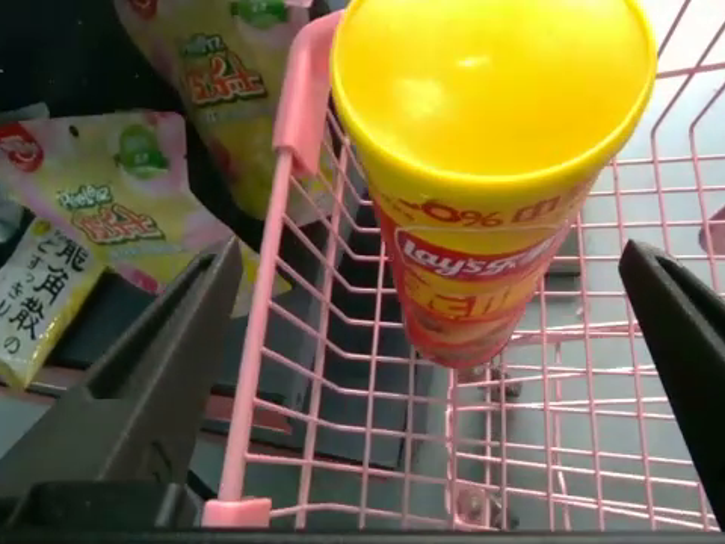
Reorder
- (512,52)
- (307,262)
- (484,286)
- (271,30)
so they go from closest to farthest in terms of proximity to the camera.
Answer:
(512,52), (484,286), (271,30), (307,262)

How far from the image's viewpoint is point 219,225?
1.112 ft

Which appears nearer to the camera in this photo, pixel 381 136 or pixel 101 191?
pixel 381 136

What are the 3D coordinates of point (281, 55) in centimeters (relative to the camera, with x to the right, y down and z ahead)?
(-5.4, -14.7, 34.1)

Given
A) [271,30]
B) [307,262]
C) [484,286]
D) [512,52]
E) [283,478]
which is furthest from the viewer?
[283,478]

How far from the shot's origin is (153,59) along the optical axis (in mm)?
411

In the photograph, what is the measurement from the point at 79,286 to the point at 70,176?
18.8 cm

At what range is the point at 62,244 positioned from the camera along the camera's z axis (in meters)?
0.523

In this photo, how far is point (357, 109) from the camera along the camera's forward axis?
0.106 meters

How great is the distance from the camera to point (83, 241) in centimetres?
39.3

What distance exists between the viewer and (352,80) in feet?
0.356

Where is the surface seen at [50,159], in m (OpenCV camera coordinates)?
(-0.208, -0.076, 0.347)

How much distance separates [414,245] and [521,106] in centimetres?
4.9

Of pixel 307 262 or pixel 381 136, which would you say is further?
pixel 307 262

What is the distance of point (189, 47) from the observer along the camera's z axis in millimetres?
373

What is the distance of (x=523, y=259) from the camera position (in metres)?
0.138

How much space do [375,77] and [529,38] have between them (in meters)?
0.034

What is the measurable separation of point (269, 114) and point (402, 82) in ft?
0.979

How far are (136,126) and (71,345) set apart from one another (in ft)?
0.953

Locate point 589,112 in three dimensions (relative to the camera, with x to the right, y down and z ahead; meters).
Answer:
(0.046, -0.032, 0.099)

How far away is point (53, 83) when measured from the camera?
1.901 feet

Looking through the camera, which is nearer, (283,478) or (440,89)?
(440,89)

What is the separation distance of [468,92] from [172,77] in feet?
1.206
